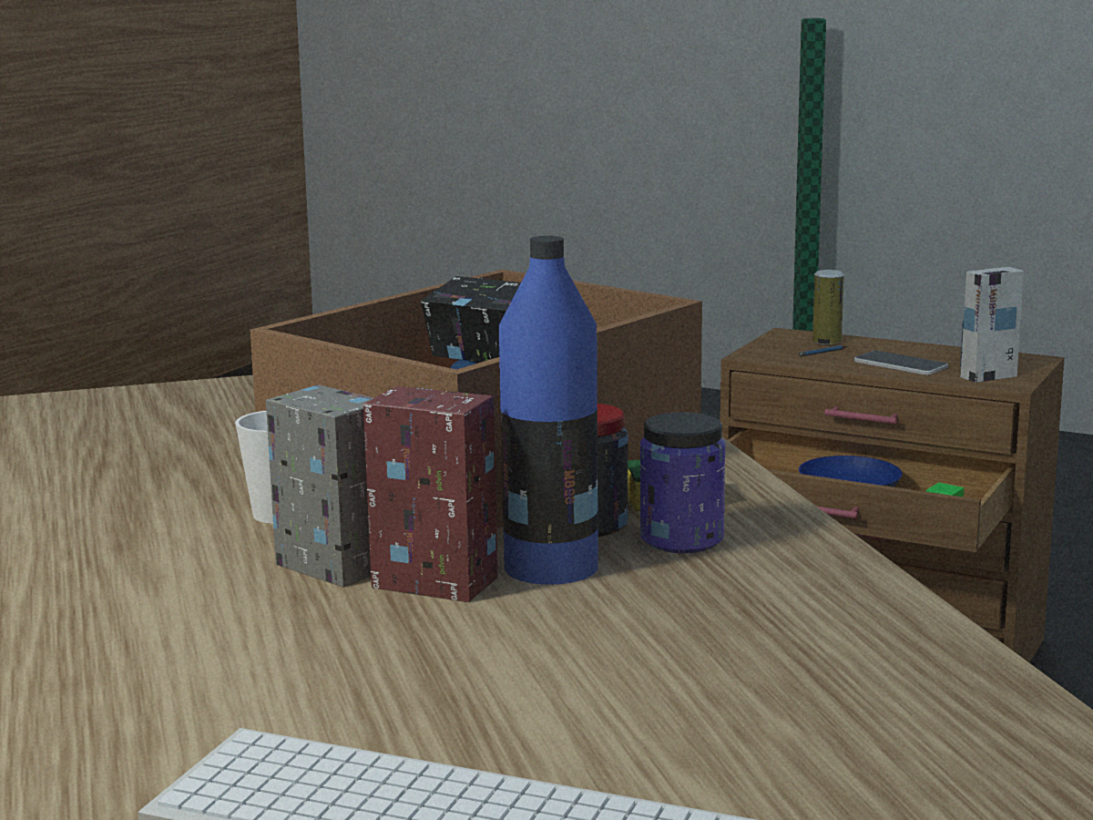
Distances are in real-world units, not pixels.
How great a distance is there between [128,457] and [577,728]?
2.785 ft

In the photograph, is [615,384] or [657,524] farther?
[615,384]

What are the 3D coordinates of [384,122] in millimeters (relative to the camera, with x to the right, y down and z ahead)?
(-493, -876, 5203)

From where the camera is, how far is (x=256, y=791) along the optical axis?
3.815 feet

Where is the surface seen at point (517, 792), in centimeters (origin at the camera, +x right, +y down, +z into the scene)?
(-1.9, 25.8, 115.4)

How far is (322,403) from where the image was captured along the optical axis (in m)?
1.553

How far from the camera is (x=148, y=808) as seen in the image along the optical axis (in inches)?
45.04

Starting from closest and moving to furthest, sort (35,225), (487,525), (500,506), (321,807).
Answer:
(321,807) < (487,525) < (500,506) < (35,225)

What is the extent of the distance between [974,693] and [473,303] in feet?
2.437

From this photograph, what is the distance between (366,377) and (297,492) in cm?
17.9

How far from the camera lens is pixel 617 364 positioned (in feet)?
5.927

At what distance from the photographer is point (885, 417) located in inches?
113.96

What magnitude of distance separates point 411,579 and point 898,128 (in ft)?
10.627

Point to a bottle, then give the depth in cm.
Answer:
(548, 425), 151.3 cm

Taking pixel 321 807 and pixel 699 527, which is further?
pixel 699 527

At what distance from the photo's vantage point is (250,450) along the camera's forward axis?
1700 mm

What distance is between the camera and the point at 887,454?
3023 mm

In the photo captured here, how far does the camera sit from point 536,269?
150.6cm
